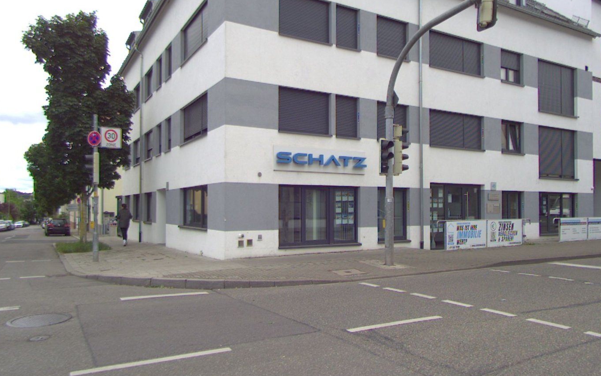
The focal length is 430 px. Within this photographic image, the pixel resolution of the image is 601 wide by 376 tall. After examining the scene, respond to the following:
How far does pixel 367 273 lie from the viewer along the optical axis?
9490mm

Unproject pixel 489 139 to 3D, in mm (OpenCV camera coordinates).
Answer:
(7429, -1841, 17414)

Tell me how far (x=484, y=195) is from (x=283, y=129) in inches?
359

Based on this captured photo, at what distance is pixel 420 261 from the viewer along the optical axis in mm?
11044

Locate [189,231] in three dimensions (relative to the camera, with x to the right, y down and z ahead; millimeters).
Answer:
(-3652, 1361, 14042)

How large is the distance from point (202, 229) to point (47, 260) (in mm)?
4550

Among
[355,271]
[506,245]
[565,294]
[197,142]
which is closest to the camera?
[565,294]

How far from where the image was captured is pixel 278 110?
12763mm

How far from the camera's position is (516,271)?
9922 millimetres

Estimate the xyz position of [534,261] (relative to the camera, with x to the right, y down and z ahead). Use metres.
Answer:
(6.18, 1.88, 11.65)

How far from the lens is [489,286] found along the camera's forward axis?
8022 millimetres

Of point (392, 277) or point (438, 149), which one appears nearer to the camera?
point (392, 277)

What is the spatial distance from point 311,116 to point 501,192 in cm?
1121

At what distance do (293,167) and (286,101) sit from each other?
6.23 feet

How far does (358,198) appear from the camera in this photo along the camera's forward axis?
14.1 m

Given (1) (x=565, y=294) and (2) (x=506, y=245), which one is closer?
(1) (x=565, y=294)

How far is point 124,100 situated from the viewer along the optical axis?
18.3 meters

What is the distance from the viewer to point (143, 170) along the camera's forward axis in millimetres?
20279

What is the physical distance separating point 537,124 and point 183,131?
15132 mm

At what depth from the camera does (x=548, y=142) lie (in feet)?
64.8

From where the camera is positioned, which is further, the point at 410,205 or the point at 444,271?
the point at 410,205

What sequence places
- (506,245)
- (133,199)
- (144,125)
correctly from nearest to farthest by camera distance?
1. (506,245)
2. (144,125)
3. (133,199)

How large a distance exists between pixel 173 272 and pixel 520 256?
9.48 meters
